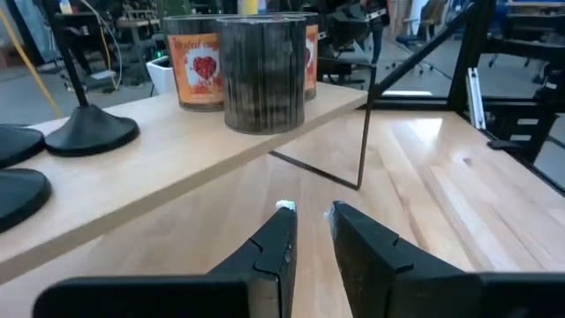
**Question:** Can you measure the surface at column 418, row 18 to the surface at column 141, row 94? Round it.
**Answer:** 3.7m

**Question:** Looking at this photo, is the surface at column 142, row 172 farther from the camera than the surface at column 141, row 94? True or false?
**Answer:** false

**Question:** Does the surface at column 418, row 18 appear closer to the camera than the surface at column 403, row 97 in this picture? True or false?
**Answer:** false

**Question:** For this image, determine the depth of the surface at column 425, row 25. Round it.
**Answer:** 3.6m

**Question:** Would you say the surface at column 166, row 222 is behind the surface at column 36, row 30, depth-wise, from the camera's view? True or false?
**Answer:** false

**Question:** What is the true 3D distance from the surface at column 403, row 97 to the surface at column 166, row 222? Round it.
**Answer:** 0.6m

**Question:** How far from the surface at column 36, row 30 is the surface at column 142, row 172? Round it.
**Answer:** 5.5m

